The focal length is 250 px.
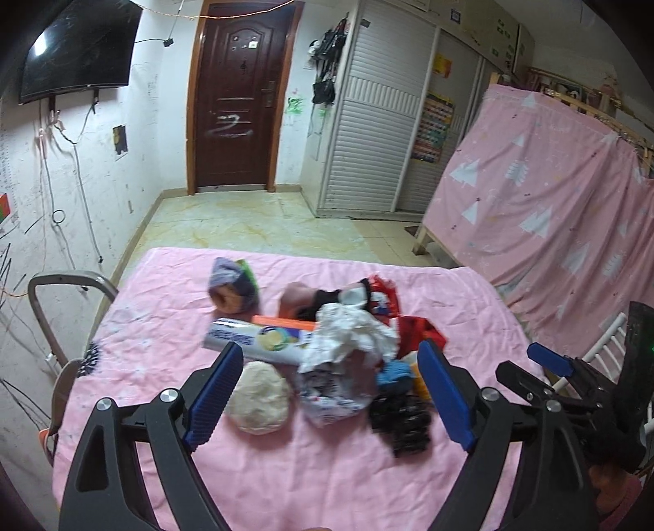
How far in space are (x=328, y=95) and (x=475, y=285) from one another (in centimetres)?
173.9

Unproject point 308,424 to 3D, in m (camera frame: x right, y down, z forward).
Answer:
(-0.016, 0.120, 0.181)

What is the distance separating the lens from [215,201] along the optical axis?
2096mm

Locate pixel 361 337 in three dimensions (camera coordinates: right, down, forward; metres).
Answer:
(0.028, 0.051, 0.210)

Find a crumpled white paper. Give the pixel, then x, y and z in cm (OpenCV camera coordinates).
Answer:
(354,331), at (2.1, 4.4, 20.5)

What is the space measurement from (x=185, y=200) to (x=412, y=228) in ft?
7.281

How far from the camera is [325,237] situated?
1.894m

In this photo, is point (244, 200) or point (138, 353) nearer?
point (138, 353)

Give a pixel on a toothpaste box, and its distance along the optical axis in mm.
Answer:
(262,340), 197 mm

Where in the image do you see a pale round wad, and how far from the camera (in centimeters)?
[258, 397], 16.4 centimeters

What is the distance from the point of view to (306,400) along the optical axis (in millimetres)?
173

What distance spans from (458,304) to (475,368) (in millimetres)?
110

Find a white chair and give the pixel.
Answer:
[605, 343]

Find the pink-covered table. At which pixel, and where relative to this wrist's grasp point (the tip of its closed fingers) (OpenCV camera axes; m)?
(327,482), offset (0.000, 0.119, 0.013)

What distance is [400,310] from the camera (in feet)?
0.948

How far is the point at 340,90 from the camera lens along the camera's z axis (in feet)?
4.704

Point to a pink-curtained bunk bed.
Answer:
(564, 229)

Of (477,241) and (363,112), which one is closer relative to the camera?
(477,241)

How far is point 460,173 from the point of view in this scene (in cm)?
144.1

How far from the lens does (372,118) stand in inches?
64.97

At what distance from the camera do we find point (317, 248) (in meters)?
1.766

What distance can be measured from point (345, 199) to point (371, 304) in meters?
1.972

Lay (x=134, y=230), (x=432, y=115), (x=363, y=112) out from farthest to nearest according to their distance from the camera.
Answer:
(x=432, y=115), (x=363, y=112), (x=134, y=230)
